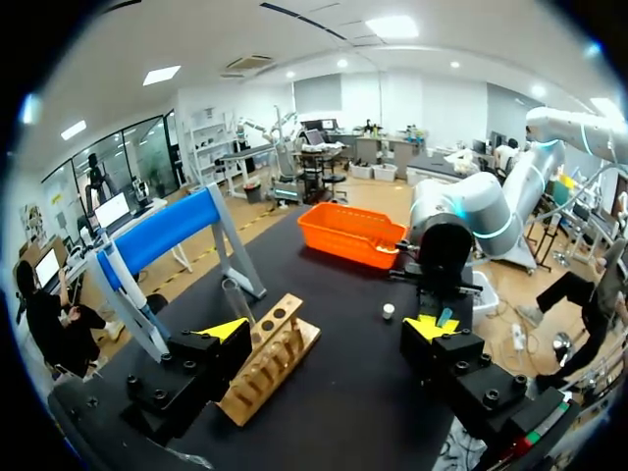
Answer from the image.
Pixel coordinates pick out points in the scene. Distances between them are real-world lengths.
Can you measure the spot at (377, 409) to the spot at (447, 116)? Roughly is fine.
5.3 m
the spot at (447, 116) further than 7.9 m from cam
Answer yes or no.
No
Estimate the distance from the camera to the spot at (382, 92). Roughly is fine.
3.9 m
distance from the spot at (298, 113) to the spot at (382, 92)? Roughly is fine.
2.6 m
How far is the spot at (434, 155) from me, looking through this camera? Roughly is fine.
2.0 m
